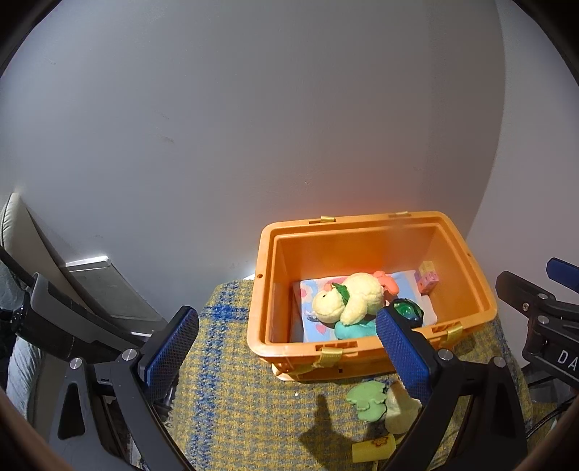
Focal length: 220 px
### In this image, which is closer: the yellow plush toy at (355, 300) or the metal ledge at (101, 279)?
That's the yellow plush toy.

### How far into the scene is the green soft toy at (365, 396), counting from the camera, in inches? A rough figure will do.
I'd estimate 9 inches.

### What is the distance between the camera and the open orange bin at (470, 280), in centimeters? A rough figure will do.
Somewhere near 22 centimeters.

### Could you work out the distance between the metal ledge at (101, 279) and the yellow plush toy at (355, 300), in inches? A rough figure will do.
Estimated: 24 inches.

